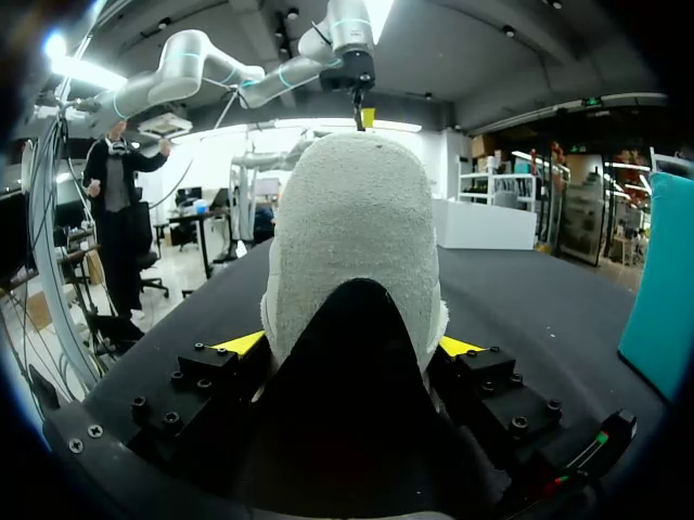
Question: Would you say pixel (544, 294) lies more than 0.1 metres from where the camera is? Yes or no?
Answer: yes

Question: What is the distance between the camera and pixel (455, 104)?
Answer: 385.4 centimetres

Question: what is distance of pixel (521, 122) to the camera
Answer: 274.4 centimetres

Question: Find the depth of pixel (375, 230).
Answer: 6.5 centimetres

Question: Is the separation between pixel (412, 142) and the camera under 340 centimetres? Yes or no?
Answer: no

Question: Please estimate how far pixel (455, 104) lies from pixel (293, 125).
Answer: 357.0 centimetres

